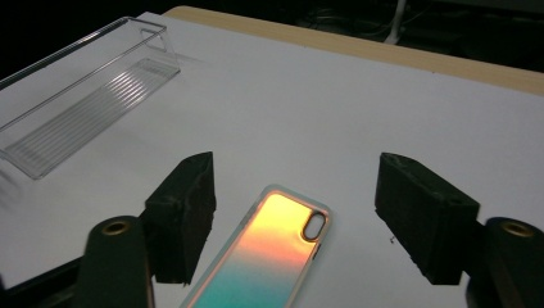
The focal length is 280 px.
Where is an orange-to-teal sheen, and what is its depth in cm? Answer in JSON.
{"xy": [269, 251], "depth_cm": 24.9}
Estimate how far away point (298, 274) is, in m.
0.23
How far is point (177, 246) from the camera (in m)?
0.07
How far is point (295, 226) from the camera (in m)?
0.26
